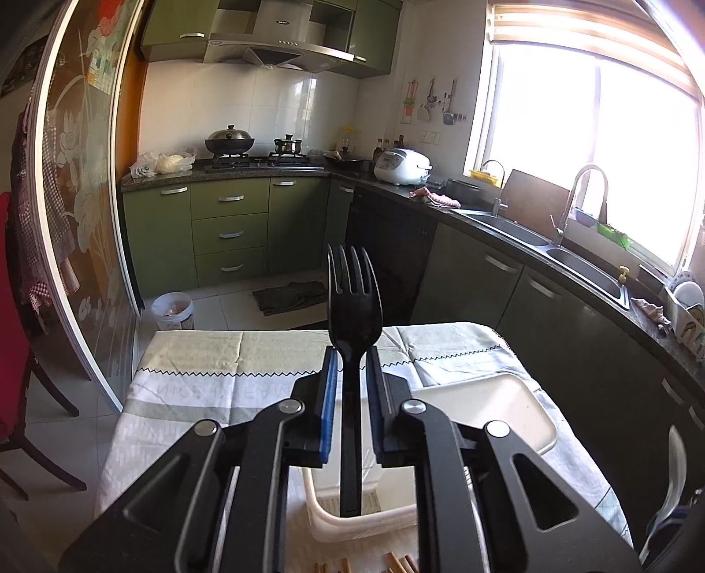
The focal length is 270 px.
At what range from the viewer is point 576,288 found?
0.597 metres

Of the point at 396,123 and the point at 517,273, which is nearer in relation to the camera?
the point at 517,273

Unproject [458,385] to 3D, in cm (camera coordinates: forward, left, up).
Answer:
(14.5, -6.4, -5.7)

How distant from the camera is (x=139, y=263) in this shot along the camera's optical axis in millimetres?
1213

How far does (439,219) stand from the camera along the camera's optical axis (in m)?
1.009

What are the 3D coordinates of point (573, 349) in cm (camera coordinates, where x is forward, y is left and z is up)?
(61.4, -69.3, -18.7)

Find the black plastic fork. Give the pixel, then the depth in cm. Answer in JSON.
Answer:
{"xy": [354, 300], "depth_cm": 11.7}

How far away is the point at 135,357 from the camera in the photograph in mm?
1019

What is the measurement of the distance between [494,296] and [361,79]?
209.6cm

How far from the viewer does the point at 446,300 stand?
3.485ft

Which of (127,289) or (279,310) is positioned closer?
(127,289)

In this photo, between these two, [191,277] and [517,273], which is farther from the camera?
[191,277]

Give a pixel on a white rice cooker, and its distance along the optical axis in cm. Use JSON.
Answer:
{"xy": [403, 166], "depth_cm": 135.1}

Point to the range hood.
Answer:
(278, 51)

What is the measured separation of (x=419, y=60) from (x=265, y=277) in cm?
193.6

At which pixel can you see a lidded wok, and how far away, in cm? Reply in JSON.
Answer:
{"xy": [229, 143], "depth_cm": 132.6}

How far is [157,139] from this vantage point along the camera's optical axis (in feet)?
4.223

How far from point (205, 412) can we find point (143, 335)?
1344 mm

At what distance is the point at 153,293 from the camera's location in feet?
4.442

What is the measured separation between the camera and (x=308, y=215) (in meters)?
1.685

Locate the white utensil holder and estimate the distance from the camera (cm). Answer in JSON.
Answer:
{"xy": [494, 410], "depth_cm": 15.0}

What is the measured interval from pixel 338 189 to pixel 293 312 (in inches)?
31.17
